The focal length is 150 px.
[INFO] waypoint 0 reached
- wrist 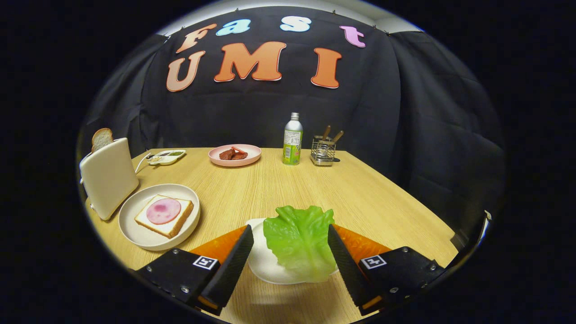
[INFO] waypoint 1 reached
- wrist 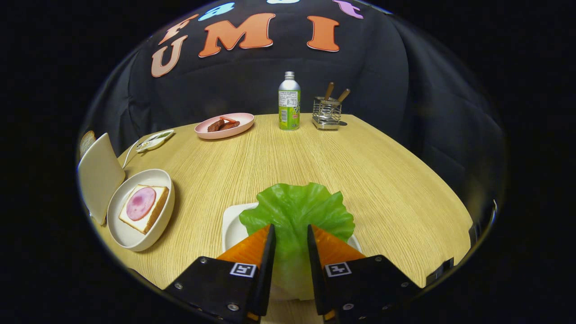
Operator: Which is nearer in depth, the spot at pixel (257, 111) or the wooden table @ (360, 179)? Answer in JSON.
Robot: {"value": "wooden table @ (360, 179)"}
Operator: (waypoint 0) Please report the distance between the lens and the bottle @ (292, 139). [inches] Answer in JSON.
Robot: {"value_in": 18.5}
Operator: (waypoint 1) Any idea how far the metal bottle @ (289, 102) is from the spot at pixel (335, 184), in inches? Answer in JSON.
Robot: {"value_in": 11.1}
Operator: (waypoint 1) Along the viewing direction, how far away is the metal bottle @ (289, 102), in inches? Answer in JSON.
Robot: {"value_in": 14.4}
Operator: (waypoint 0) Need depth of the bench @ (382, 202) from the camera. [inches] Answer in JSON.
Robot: {"value_in": 12.3}
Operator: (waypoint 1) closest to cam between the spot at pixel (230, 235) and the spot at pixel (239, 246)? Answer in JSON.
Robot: {"value": "spot at pixel (239, 246)"}
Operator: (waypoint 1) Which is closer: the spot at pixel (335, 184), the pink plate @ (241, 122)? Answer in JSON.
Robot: {"value": "spot at pixel (335, 184)"}
